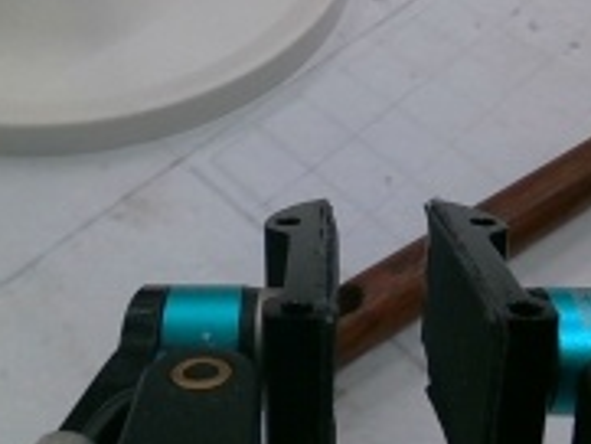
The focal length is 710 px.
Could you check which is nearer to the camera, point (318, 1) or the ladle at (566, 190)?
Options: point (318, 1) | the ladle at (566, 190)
the ladle at (566, 190)
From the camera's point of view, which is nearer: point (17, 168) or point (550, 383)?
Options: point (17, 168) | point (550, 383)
point (550, 383)
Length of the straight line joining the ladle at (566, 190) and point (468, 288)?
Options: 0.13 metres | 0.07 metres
0.13 metres
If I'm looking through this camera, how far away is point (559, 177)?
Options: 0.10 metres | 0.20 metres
0.20 metres
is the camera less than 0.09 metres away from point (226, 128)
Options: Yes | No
No
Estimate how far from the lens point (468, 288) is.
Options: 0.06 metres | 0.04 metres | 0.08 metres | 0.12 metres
0.08 metres
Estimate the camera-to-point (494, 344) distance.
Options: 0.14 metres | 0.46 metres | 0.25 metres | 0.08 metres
0.08 metres
